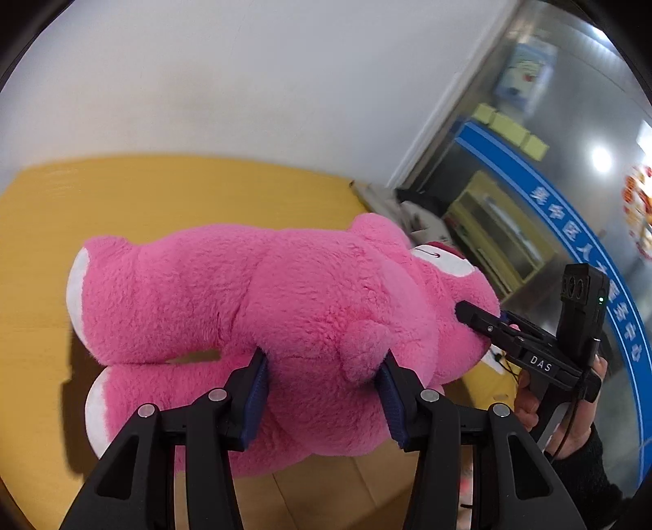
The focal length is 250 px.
How far is the spot at 152,180 from where the picture was taken?
(1) 11.9 cm
(2) 22.5 cm
(3) 6.4 cm
(4) 42.3 cm
(4)
From where the camera stands, is the spot at 351,122 or the spot at 143,178 closer?
(1) the spot at 351,122
(2) the spot at 143,178
(2)
Distance from camera: which is greater, the spot at 327,352 or the spot at 173,166?
(1) the spot at 173,166
(2) the spot at 327,352
(1)
Which sits further from the lens, the spot at 174,122 or the spot at 295,129?
(1) the spot at 174,122
(2) the spot at 295,129
(2)
What's the spatial distance between the spot at 295,129 and the spot at 152,180?
(1) 39.8 cm
(2) 71.5 cm
(3) 128.5 cm
(4) 22.1 cm
(1)
Find the real distance, not the image one, between the spot at 327,352 and the spot at 173,166.
(1) 132.3 cm
(2) 61.1 cm
(2)
What's the as-the-crow-flies distance from the spot at 351,122 to the spot at 143,178?
(1) 19.8 cm
(2) 58.5 cm
(3) 34.1 cm
(4) 100.6 cm
(2)
